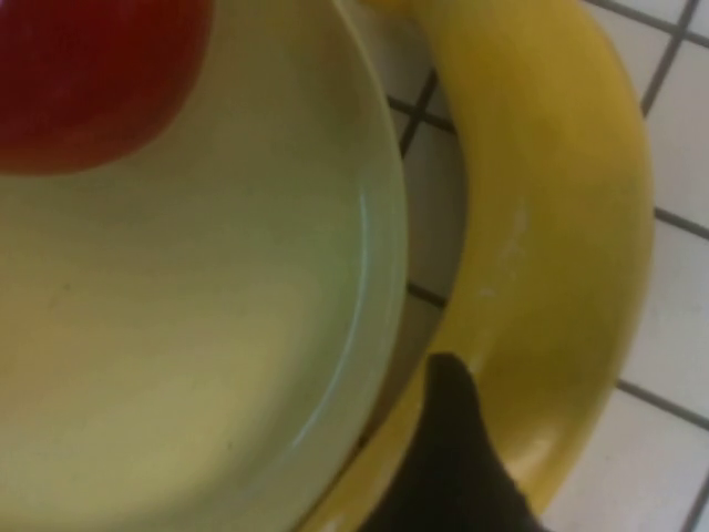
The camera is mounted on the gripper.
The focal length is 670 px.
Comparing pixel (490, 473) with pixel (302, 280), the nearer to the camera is pixel (490, 473).
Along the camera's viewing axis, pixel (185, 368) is 173 millimetres out.
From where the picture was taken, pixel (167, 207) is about 175 millimetres away.
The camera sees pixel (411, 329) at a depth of 170 millimetres.
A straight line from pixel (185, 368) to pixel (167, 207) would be 42 millimetres long.
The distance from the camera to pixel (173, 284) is 174 millimetres.
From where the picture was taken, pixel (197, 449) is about 172 millimetres away.
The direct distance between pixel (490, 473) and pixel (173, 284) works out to 117 millimetres.
